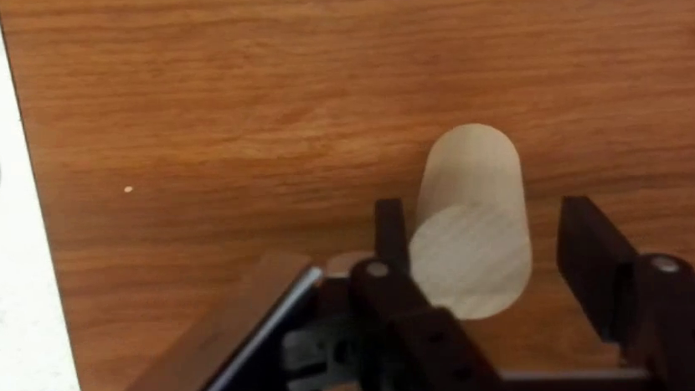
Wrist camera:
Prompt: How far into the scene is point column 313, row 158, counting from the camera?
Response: Approx. 22.3 cm

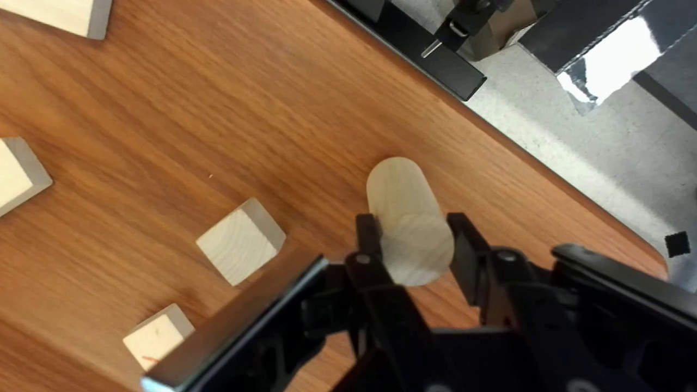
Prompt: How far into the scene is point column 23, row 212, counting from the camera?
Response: Approx. 23.6 cm

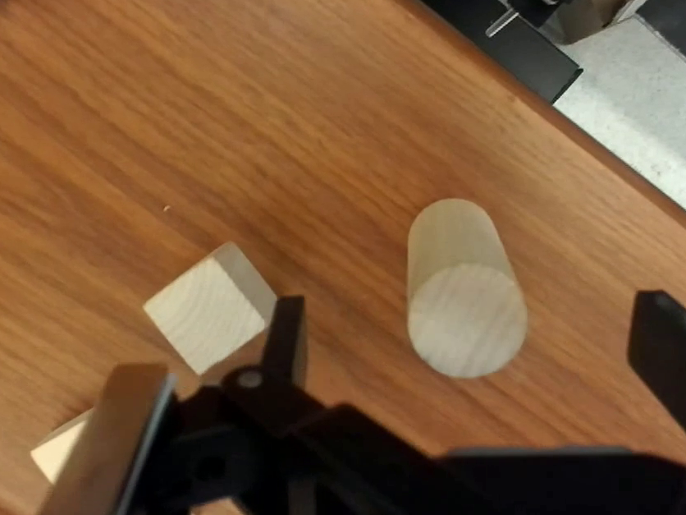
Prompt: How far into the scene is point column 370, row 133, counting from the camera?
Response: Approx. 22.6 cm

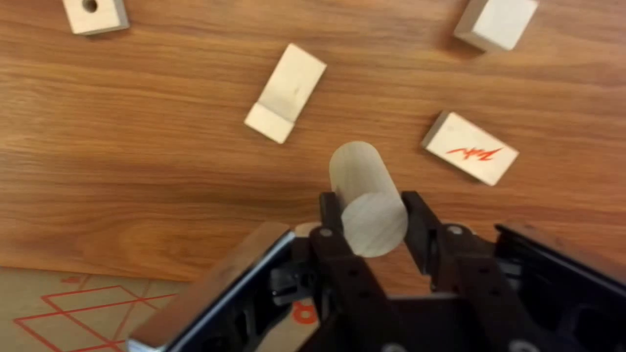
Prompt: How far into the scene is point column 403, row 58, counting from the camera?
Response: Approx. 26.4 cm

